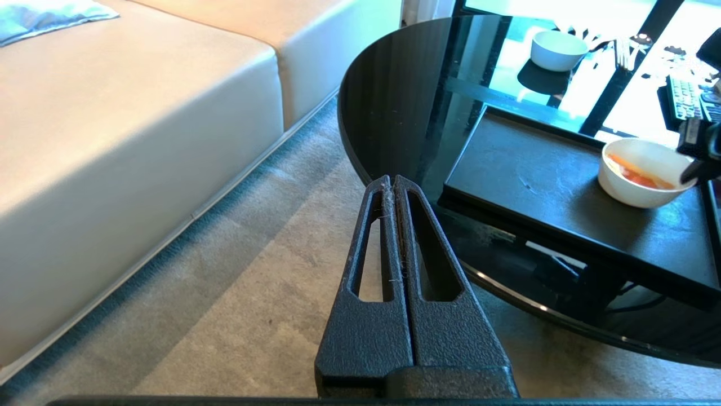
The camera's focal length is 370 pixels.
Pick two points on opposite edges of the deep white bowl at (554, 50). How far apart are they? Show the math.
Real size ≈ 10.9 cm
Edges: (531, 46), (583, 56)
Size in pixels = √((583 − 531)² + (56 − 46)²) = 53 px
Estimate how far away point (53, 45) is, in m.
0.794
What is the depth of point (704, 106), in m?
0.724
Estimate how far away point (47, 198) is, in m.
0.548
